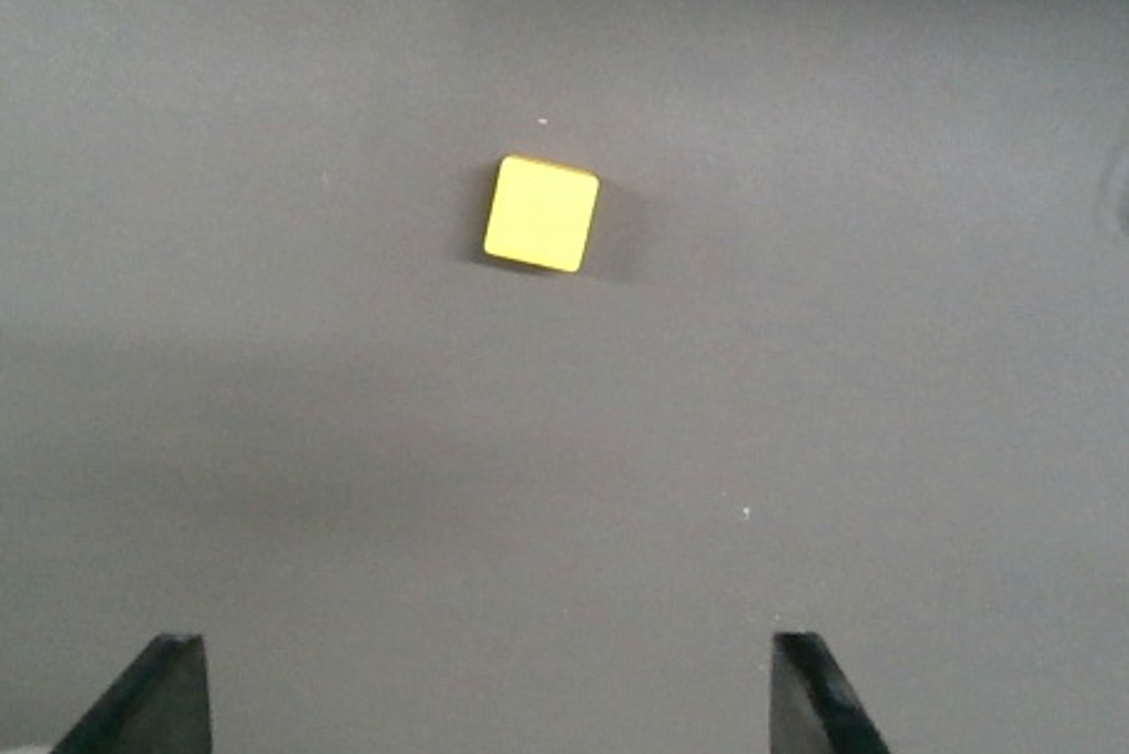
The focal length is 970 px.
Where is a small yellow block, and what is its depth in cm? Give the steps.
Position in the image: (540, 212)
Opposite edges: (492, 202), (589, 224)
Span in the image = sqrt((589 - 492)^2 + (224 - 202)^2) = 99 px
Actual span ≈ 5.0 cm
Depth = focal length * actual span / span in the image = 970 * 5.0 / 99 = 49.0 cm
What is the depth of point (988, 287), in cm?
54.6
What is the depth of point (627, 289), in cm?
54.8
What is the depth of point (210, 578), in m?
0.586
